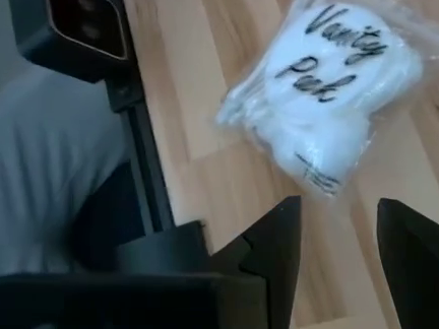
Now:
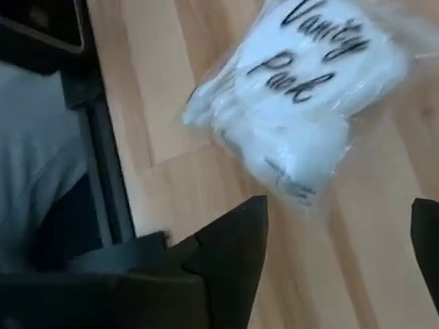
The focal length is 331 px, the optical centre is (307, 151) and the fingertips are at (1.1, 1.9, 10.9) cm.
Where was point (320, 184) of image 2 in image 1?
[344, 174]
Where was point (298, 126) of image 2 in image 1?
[323, 123]
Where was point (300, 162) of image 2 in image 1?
[326, 156]
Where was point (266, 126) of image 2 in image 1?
[295, 124]
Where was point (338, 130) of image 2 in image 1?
[360, 126]
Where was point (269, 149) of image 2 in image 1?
[298, 145]
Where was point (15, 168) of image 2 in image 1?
[54, 166]
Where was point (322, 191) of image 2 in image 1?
[346, 180]
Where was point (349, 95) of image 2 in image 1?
[369, 95]
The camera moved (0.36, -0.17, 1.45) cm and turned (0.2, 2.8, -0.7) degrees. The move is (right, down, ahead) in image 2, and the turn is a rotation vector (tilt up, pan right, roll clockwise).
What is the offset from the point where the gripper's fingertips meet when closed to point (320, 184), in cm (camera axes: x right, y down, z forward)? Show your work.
In image 1: (344, 174)
Lens distortion: small
Corrected for the turn = (344, 174) rotated by (-0.2, -2.8, 0.7) degrees = (327, 175)
Shift in y = 175 - 184 = -9 px, too small to triangulate
Depth by eye ≈ 11.9 cm
Right of the camera = (x - centre x) * depth / focal length = (320 - 307) * 11.9 / 331 = 0.5 cm
Down from the camera = (y - centre y) * depth / focal length = (184 - 151) * 11.9 / 331 = 1.2 cm
From the fingertips = (right, down, depth) - fingertips = (0.5, 1.2, 11.9) - (1.1, 1.9, 10.9) = (-0.6, -0.7, 1.0) cm
If I closed now, would that point be between the fingertips? maybe
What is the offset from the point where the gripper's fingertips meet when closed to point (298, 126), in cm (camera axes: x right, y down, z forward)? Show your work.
In image 1: (323, 123)
Lens distortion: small
Corrected for the turn = (323, 123) rotated by (-0.2, -2.8, 0.7) degrees = (307, 124)
Shift in x = 307 - 298 = 9 px, too small to triangulate
Depth by eye ≈ 12.0 cm
Right of the camera = (x - centre x) * depth / focal length = (298 - 307) * 12.0 / 331 = -0.3 cm
Down from the camera = (y - centre y) * depth / focal length = (126 - 151) * 12.0 / 331 = -0.9 cm
From the fingertips = (right, down, depth) - fingertips = (-0.3, -0.9, 12.0) - (1.1, 1.9, 10.9) = (-1.4, -2.8, 1.1) cm
If I closed now, would that point be between the fingertips? no
